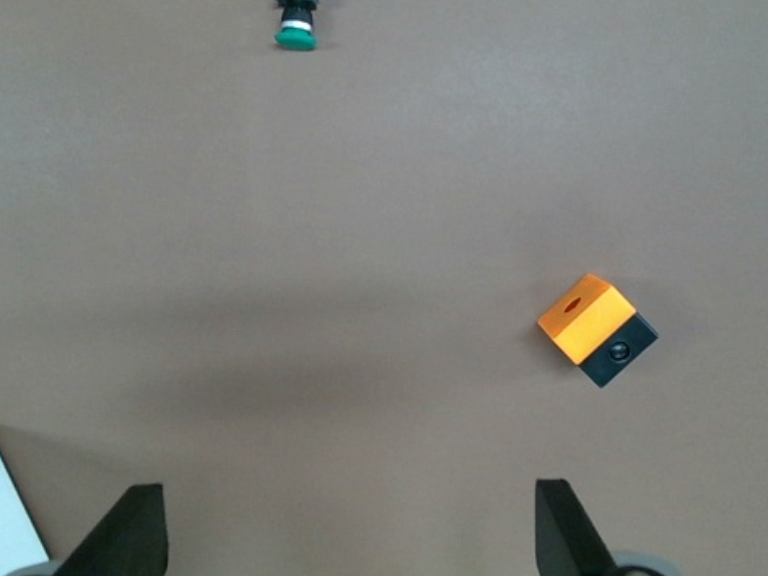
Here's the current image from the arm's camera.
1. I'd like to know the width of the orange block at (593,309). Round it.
0.07 m
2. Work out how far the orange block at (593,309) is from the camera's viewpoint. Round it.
0.55 m
